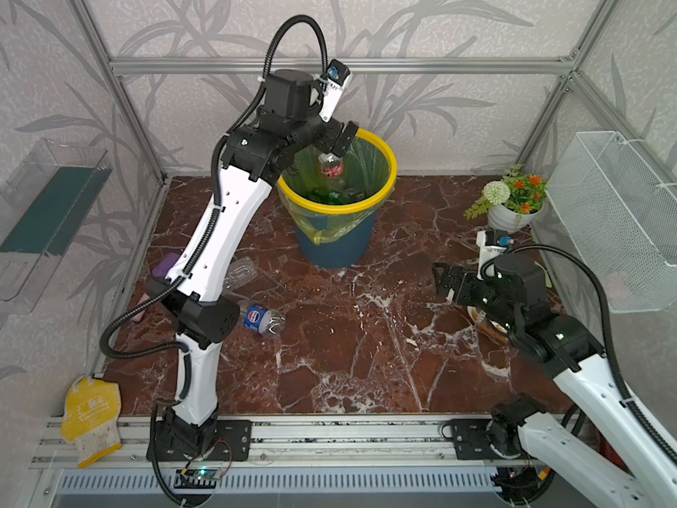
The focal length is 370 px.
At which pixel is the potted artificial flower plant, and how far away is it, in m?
(509, 203), 0.999 m
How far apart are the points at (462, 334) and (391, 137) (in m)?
0.613
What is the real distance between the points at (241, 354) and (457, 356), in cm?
50.3
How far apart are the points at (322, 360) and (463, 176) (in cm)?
77.0
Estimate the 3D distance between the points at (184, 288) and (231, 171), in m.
0.165
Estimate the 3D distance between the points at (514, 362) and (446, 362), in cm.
15.5
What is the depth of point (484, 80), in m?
1.046
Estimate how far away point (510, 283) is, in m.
0.560
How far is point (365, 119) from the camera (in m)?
1.132
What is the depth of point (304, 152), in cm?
93.2
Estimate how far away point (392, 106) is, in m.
1.101
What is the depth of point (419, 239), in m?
1.079
